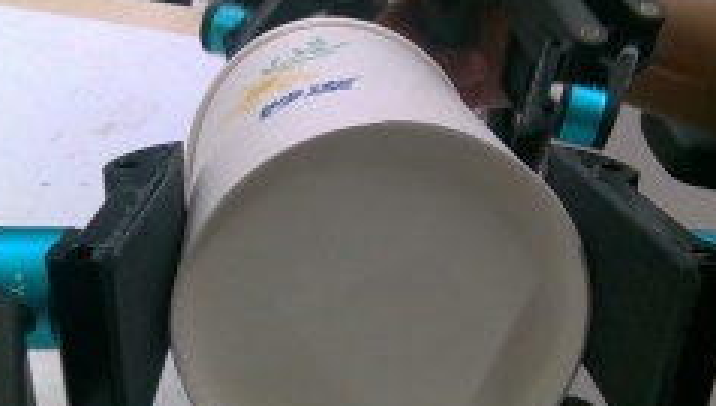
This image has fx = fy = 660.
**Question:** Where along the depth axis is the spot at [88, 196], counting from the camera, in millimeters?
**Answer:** The camera is 320 millimeters from the spot at [88, 196].

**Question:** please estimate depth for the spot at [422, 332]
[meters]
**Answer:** That's 0.088 meters.

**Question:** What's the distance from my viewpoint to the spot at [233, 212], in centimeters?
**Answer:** Approximately 8.0 centimeters.

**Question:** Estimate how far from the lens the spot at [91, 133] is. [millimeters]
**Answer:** I'd say 369 millimeters.

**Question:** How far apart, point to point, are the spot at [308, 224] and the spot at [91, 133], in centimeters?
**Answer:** ~32.7 centimeters

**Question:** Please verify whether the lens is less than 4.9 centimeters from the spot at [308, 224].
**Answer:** No

